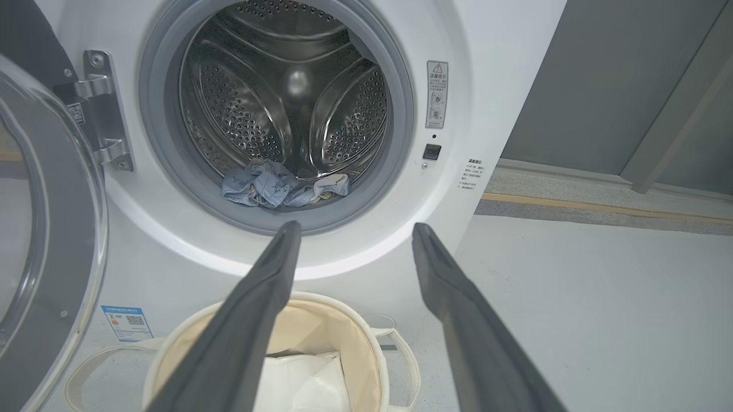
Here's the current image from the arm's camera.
**Question:** When you look at this picture and think about how far things are from the camera, which would you say is nearer, the metal hinge at pixel (106, 108) or the blue label at pixel (126, 323)? Format: JSON
**Answer:** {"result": "metal hinge"}

**Question:** Can you tell me which is farther away, the point at (571, 209) or the point at (197, 127)? Format: JSON
**Answer:** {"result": "point at (571, 209)"}

**Question:** hey which is further back, the point at (560, 312) or the point at (542, 175)
Format: JSON
**Answer:** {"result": "point at (542, 175)"}

**Question:** Is the gap between the camera and the point at (190, 290) smaller than 43 inches? Format: JSON
**Answer:** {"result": true}

**Question:** How much distance lies between the metal hinge at pixel (106, 108) and the point at (197, 127), point to point, in inches? Round it. Format: JSON
**Answer:** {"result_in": 5}

**Question:** Estimate depth: the point at (558, 323). (in inches) Round it. Format: JSON
**Answer:** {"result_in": 34}

**Question:** What is the distance between the camera and the point at (190, 261), in inches? Round it. Format: JSON
**Answer:** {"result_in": 17}

